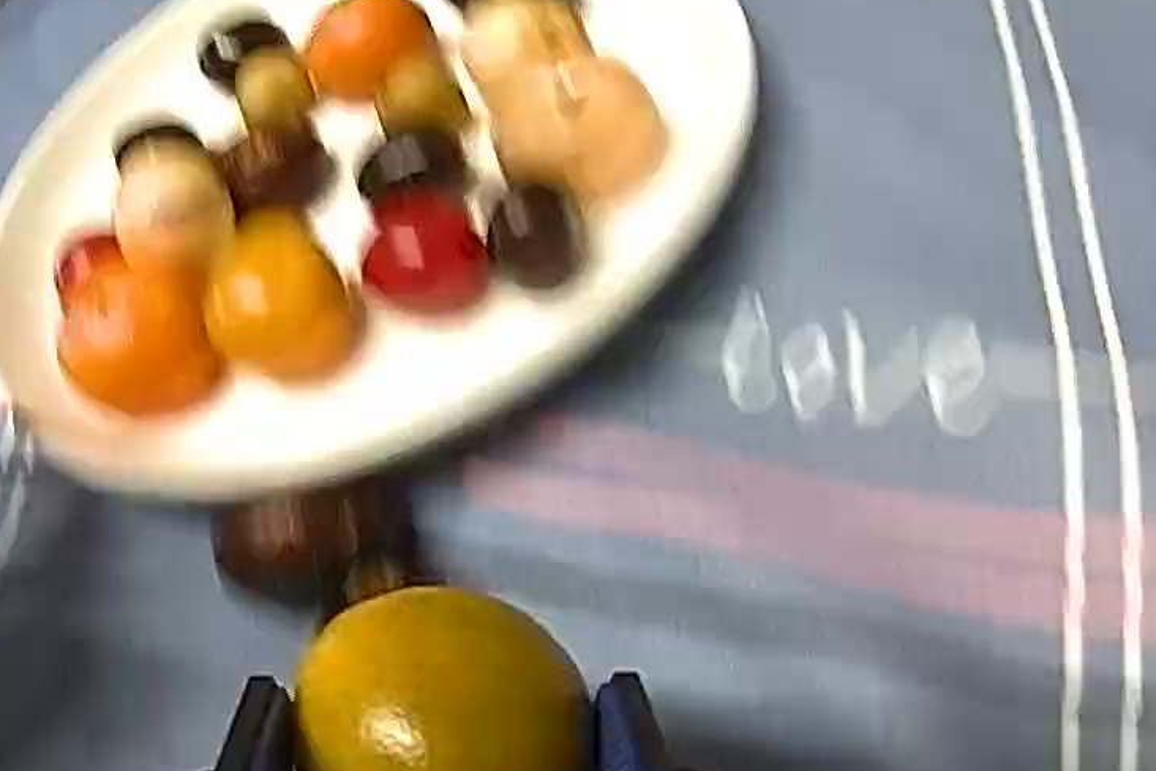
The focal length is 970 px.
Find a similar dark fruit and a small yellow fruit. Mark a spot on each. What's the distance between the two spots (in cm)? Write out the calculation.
Similar dark fruit: pixel (405, 163), depth ~ 26.2 cm
Small yellow fruit: pixel (441, 711), depth ~ 10.7 cm
Difference across the image ~ 11.1 cm
Depth difference = 26.2 - 10.7 = 15.5 cm
Straight-line distance = sqrt(difference across the image**2 + depth difference**2) = sqrt(11.1**2 + 15.5**2) = 19.1 cm
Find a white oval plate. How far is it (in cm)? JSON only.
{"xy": [660, 5], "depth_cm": 27.2}
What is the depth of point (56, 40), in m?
0.448
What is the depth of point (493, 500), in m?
0.229
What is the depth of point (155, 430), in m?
0.262
